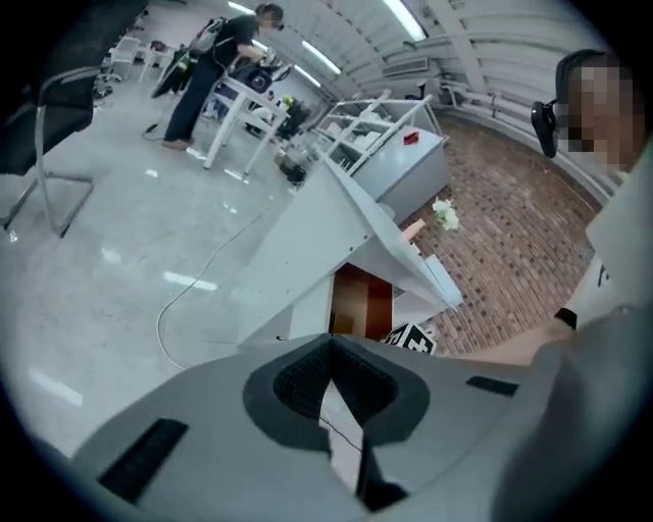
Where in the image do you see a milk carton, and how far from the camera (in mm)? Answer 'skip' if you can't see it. skip
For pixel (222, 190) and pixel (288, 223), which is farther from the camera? pixel (222, 190)
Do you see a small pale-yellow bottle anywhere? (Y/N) N
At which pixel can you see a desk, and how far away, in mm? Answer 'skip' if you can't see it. (327, 223), 351 millimetres
